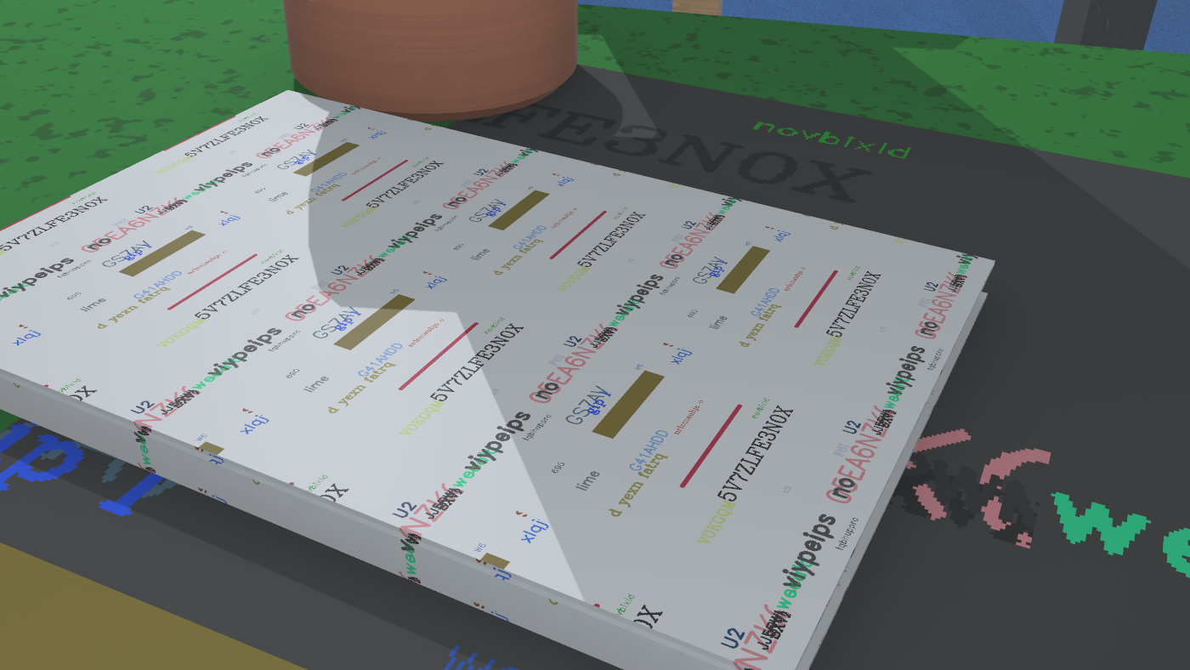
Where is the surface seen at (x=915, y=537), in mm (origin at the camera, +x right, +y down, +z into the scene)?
(52, 33, 192)

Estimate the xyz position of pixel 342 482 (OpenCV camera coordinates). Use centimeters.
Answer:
(-4.0, 2.3, 18.7)

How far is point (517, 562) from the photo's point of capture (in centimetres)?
17.3

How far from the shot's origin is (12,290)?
0.233 metres

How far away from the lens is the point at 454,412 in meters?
0.203

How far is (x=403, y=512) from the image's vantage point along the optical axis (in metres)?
0.181

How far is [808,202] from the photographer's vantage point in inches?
11.56

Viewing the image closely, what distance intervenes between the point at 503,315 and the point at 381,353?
0.026 meters

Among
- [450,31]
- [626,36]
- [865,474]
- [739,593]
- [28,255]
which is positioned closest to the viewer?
[739,593]

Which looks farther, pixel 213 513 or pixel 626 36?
pixel 626 36

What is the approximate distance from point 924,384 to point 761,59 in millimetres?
193

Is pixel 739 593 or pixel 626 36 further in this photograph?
pixel 626 36

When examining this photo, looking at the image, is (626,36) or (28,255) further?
(626,36)

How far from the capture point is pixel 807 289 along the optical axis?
0.788ft

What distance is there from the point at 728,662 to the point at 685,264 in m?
0.106

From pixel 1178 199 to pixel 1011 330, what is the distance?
3.47 inches

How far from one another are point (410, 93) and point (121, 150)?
7.7 cm

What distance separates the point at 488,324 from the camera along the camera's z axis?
22.6 centimetres

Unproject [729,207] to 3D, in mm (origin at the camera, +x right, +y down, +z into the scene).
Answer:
(31, -29, 270)

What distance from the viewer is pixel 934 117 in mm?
342

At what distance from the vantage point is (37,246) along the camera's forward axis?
248 mm

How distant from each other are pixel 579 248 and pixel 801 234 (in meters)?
0.049

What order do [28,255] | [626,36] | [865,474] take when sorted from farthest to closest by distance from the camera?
[626,36] → [28,255] → [865,474]
